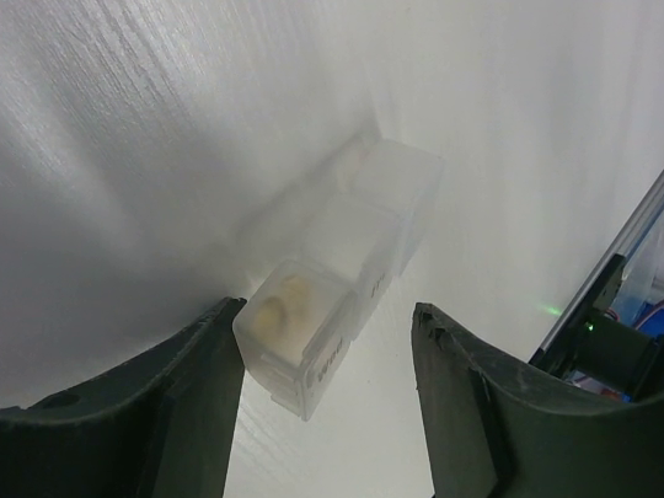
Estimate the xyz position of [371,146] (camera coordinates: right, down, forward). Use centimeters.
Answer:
(1.4, -3.6, 17.0)

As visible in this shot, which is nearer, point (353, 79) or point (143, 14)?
point (143, 14)

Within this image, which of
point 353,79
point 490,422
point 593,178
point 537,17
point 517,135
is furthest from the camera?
point 593,178

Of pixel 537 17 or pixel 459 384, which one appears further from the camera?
pixel 537 17

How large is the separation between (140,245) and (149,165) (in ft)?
0.067

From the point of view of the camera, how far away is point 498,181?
0.248 meters

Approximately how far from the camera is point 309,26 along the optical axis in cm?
13.3

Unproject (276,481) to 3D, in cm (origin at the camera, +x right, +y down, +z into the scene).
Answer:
(-2.4, 9.9, 20.5)

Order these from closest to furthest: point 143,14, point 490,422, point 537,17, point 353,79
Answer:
point 490,422 < point 143,14 < point 353,79 < point 537,17

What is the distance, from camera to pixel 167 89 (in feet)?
0.367

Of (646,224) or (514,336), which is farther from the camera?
(646,224)

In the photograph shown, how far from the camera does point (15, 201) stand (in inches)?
3.87

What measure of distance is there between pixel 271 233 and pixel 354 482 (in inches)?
6.83

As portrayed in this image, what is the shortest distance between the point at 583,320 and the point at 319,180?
40.8cm

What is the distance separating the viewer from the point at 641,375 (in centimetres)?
42.8

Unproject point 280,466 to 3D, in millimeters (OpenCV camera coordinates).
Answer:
(-22, 92, 203)

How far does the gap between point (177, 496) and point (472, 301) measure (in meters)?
0.227

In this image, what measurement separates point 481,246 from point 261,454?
0.509 feet

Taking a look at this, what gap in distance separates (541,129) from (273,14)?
0.191 metres

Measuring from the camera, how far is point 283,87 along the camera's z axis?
134 millimetres

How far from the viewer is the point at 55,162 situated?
0.101 m

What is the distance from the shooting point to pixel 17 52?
3.54 inches

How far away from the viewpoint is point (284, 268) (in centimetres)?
13.7
